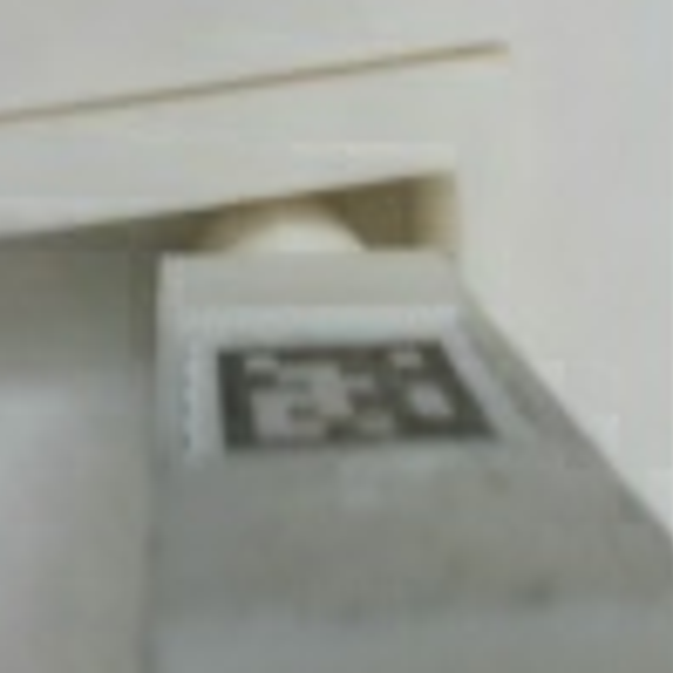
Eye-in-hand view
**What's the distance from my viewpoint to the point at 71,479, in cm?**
approx. 14.5 centimetres

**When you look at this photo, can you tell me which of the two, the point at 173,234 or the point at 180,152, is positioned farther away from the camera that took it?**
the point at 173,234

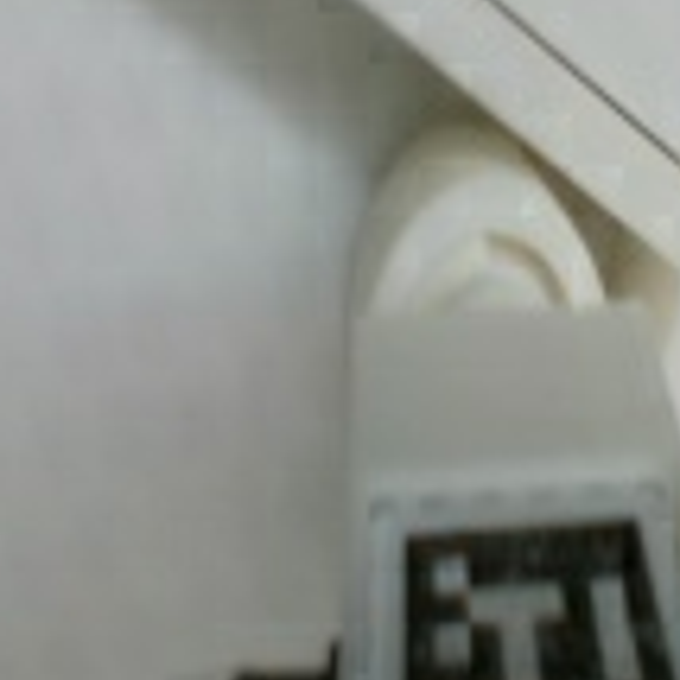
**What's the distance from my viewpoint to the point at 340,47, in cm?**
approx. 14.5 centimetres

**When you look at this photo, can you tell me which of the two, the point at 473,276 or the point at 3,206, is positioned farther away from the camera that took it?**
the point at 3,206

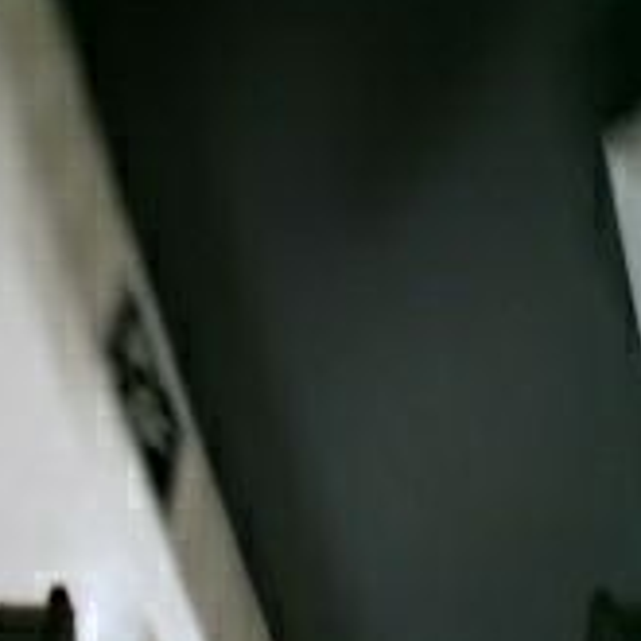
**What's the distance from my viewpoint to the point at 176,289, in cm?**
approx. 12.4 centimetres

